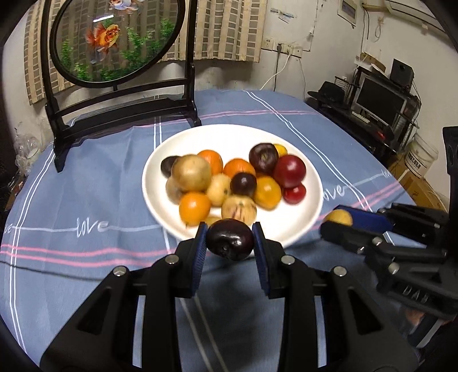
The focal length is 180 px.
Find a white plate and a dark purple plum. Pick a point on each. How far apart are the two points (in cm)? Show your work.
White plate: pixel (160, 169), depth ≈ 24.3 cm
Dark purple plum: pixel (230, 242), depth ≈ 10.2 cm
Gap in the image plane ≈ 11.5 cm
Depth gap = 24.3 - 10.2 = 14.1 cm
Total distance = √(gap in the image plane² + depth gap²) = √(11.5² + 14.1²) = 18.2 cm
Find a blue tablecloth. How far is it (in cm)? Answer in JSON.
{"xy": [86, 189], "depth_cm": 21.7}
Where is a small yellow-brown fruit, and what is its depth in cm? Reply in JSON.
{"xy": [338, 217], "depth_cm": 11.7}
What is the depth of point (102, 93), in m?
0.722
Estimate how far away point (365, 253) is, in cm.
8.4
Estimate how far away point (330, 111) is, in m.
1.029
